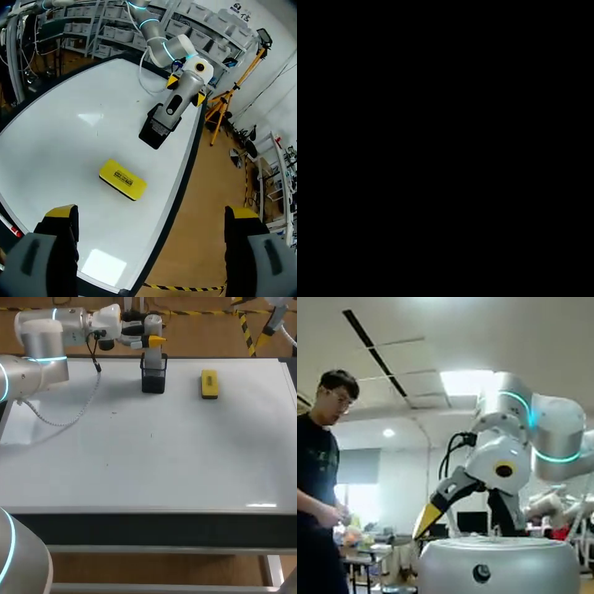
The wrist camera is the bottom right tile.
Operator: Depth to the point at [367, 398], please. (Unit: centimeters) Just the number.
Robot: 380.2
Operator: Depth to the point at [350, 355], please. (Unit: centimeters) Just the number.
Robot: 276.4
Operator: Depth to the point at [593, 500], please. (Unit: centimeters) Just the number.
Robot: 133.5
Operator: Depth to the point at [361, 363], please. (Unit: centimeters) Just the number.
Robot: 292.7
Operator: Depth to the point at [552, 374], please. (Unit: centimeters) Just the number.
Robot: 297.4
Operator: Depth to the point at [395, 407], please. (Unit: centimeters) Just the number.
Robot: 413.7
